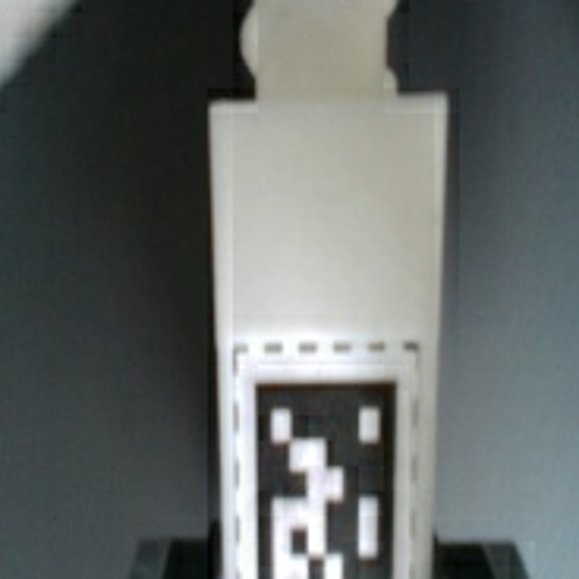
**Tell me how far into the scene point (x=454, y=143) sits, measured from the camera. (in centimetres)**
10.5 centimetres or so.

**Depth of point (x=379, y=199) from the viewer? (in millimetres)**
Point (x=379, y=199) sits about 63 millimetres away.

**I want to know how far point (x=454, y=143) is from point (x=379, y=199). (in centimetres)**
approx 4.9 centimetres

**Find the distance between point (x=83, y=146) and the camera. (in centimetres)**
Looks like 10.2 centimetres.

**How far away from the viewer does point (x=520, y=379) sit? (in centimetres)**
That's 11.2 centimetres.

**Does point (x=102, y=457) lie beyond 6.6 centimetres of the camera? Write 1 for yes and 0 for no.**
1

